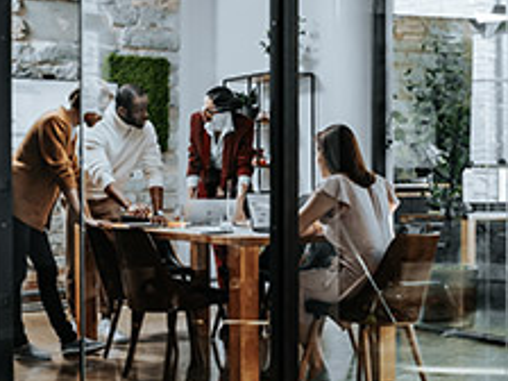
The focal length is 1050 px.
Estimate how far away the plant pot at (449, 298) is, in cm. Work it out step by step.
Opposite edges: (449, 263), (449, 326)
Real size ≈ 24.8 cm
Size in pixels = 326 − 263 = 63 px
Distance from the camera = focal length × real size ÷ size in pixels = 1050 × 24.8 ÷ 63 = 413.3 cm
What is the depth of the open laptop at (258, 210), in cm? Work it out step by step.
Opposite edges: (258, 193), (258, 230)
Real size ≈ 13.0 cm
Size in pixels = 230 − 193 = 37 px
Distance from the camera = focal length × real size ÷ size in pixels = 1050 × 13.0 ÷ 37 = 368.9 cm
